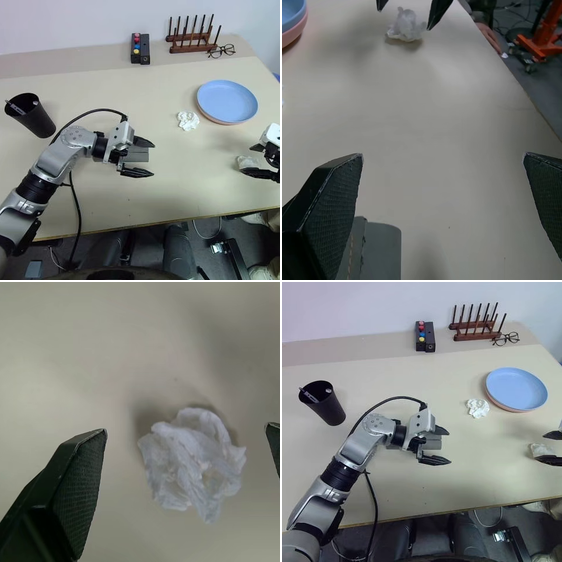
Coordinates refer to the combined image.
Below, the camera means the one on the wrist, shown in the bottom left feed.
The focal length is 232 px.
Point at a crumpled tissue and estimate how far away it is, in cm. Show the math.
Pixel: (192, 463)
Opposite edges: (152, 426), (227, 496)
Span in the image = √((227 - 152)² + (496 - 426)²) = 103 px
Actual span ≈ 5.5 cm
Depth = focal length · actual span / span in the image = 232 · 5.5 / 103 = 12.4 cm
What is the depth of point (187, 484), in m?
0.118
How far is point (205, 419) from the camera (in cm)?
13.4
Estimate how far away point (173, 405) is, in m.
0.136
